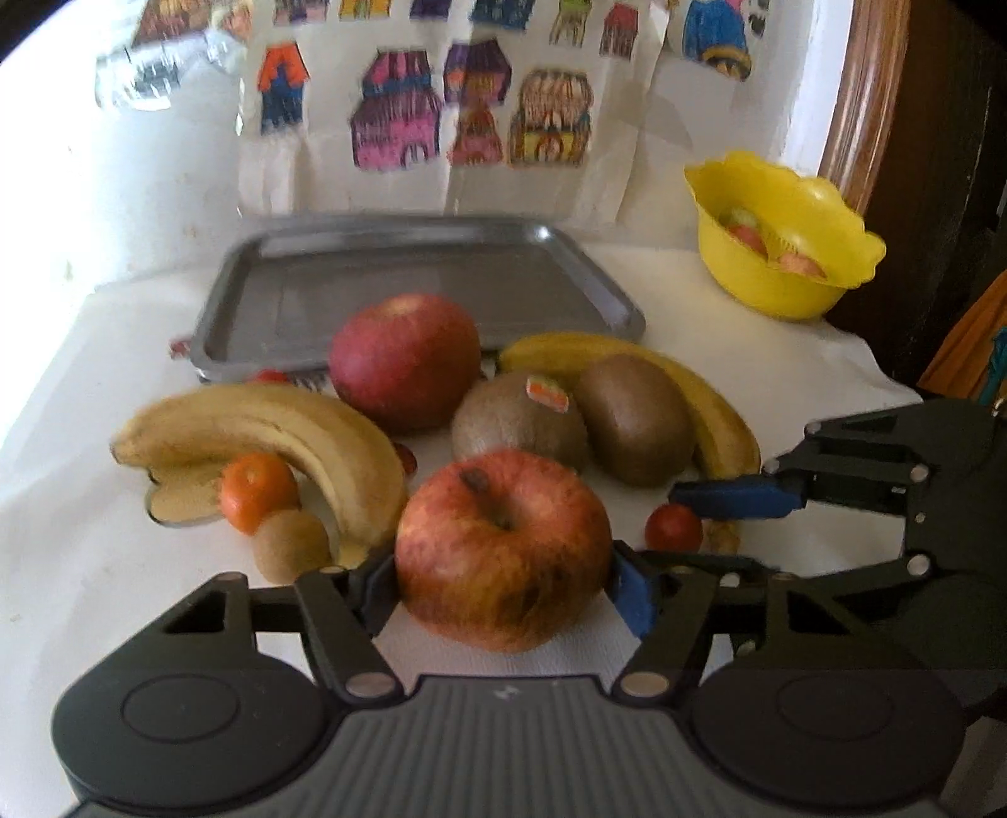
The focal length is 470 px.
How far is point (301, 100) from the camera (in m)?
0.280
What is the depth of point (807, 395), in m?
0.308
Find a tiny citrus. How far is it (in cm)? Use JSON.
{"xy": [257, 482], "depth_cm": 15.8}
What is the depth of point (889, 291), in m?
0.451
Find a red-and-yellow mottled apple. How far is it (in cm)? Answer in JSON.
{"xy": [503, 554], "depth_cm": 11.4}
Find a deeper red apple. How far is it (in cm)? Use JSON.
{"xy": [407, 358], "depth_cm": 18.7}
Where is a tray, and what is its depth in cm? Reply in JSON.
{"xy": [302, 296], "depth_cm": 31.2}
